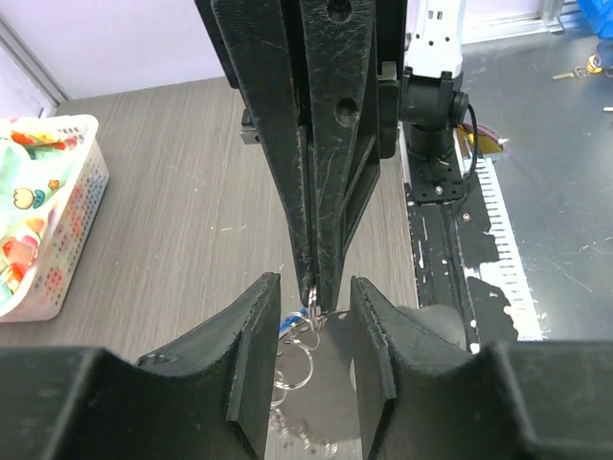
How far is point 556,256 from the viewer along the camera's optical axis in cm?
49.1

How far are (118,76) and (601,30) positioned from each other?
0.912 meters

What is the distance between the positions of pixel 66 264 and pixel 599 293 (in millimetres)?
697

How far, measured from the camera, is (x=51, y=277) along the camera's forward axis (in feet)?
1.872

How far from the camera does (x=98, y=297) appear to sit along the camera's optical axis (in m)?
0.604

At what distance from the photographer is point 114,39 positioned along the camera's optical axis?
817 mm

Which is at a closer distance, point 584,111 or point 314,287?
point 314,287

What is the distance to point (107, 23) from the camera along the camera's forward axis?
2.588 feet

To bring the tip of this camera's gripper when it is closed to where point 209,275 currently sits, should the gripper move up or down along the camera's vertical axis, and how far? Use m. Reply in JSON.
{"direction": "down", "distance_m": 0.045}

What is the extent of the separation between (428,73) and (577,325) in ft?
1.096

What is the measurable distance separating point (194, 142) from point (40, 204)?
270 mm

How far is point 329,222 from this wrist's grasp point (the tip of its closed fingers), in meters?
0.024

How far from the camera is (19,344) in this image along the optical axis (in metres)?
0.586

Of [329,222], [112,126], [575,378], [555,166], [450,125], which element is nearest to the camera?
[575,378]

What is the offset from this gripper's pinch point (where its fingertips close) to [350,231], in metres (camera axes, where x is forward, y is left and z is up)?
(0.038, -0.017, 0.018)

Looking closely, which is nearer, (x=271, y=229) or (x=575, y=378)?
(x=575, y=378)

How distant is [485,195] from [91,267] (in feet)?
1.925

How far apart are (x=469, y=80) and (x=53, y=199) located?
2.192 ft

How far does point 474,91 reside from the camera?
67.3 centimetres

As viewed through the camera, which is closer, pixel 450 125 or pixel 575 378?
pixel 575 378

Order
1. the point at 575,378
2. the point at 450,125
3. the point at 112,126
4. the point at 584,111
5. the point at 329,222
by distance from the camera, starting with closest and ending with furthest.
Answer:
the point at 575,378, the point at 329,222, the point at 450,125, the point at 584,111, the point at 112,126

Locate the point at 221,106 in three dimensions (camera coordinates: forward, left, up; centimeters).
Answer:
(79.2, 16.0, 23.4)

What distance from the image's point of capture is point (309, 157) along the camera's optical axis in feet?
0.507

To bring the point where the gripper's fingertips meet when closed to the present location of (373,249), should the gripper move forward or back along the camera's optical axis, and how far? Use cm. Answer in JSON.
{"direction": "forward", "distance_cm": 40.4}

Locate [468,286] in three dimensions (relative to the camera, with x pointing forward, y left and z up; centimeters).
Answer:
(49.4, -19.7, -6.8)

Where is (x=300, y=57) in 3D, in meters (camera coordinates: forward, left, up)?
(0.143, 0.002, 0.060)

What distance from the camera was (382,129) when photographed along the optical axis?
0.187 meters
